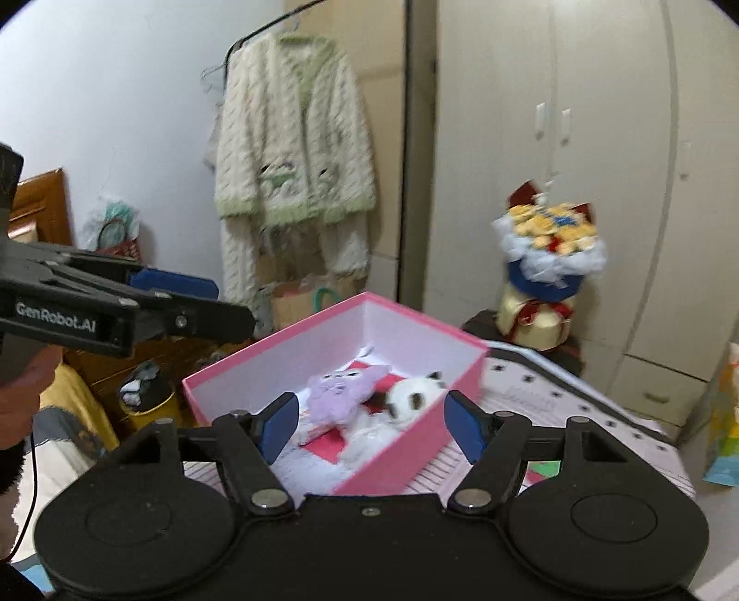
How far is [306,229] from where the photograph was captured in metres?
1.47

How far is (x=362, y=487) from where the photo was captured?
0.26m

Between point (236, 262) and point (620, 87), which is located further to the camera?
point (236, 262)

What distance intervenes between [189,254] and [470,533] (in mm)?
1705

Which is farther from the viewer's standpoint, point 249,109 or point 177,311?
point 249,109

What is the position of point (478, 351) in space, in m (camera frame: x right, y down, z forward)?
(0.129, 0.035, 0.400)

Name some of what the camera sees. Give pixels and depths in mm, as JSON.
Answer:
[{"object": "white plush", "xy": [411, 400], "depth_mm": 379}, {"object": "purple plush", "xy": [344, 392], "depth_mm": 375}, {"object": "knitted cardigan", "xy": [291, 153], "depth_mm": 960}]

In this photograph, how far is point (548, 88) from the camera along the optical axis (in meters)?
0.69

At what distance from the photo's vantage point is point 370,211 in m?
1.34

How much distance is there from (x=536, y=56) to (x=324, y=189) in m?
0.81

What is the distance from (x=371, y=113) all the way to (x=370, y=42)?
1.009ft

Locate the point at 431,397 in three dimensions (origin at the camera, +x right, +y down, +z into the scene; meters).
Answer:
(0.067, 0.084, 0.372)

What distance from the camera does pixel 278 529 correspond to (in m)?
0.05

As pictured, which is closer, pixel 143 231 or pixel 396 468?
pixel 396 468

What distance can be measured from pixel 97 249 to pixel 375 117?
3.959 feet

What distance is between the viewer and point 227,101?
2.667 feet

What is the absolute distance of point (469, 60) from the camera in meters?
0.77

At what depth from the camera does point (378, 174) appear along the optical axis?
4.035ft
